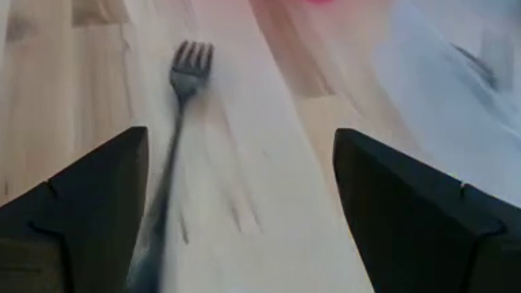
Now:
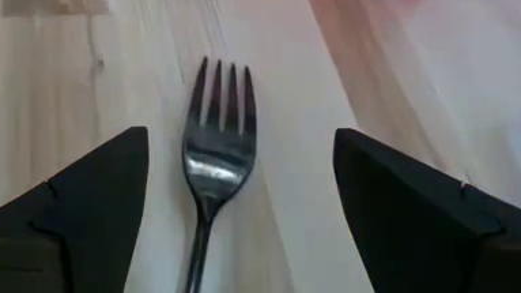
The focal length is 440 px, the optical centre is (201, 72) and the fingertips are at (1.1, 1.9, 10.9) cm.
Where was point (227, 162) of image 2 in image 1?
[193, 76]
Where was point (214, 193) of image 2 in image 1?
[187, 90]
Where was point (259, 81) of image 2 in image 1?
[220, 52]
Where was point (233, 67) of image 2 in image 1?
[202, 44]
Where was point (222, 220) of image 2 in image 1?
[192, 109]
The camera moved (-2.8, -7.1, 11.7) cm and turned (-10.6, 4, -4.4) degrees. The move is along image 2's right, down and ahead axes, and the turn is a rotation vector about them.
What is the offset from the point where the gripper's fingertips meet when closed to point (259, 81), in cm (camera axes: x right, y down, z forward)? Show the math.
Same point in image 1: (220, 52)
Lens distortion: small
Without the rotation = (220, 52) rotated by (10.6, -4, 4.4) degrees = (194, -31)
Shift in y = -31 - 81 = -112 px
Pixels from centre = -31 - 72 = -103 px
Depth = (focal length * move down - pixels from centre * move ahead) / shift = (440 * (-7.1) - (-103) * 11.7) / (-112) = (-3124 - (-1205.1)) / (-112) = -1918.9 / (-112) = 17.1 cm
Right of the camera = (x - centre x) * depth / focal length = (259 - 201) * 17.1 / 440 = 2.3 cm
Down from the camera = (y - centre y) * depth / focal length = (81 - 72) * 17.1 / 440 = 0.3 cm
From the fingertips = (right, down, depth) - fingertips = (2.3, 0.3, 17.1) - (1.1, 1.9, 10.9) = (1.2, -1.6, 6.2) cm
Between the fingers? no
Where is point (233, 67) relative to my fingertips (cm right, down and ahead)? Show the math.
Same point in image 1: (202, 44)
Lens distortion: small
Without the rotation = (202, 44) rotated by (10.6, -4, 4.4) degrees = (176, -41)
Shift in y = -41 - 67 = -108 px
Pixels from centre = -41 - 72 = -113 px
Depth = (focal length * move down - pixels from centre * move ahead) / shift = (440 * (-7.1) - (-113) * 11.7) / (-108) = (-3124 - (-1322.1)) / (-108) = -1801.9 / (-108) = 16.7 cm
Right of the camera = (x - centre x) * depth / focal length = (233 - 201) * 16.7 / 440 = 1.2 cm
Down from the camera = (y - centre y) * depth / focal length = (67 - 72) * 16.7 / 440 = -0.2 cm
From the fingertips = (right, down, depth) - fingertips = (1.2, -0.2, 16.7) - (1.1, 1.9, 10.9) = (0.1, -2.1, 5.8) cm
Between the fingers? no
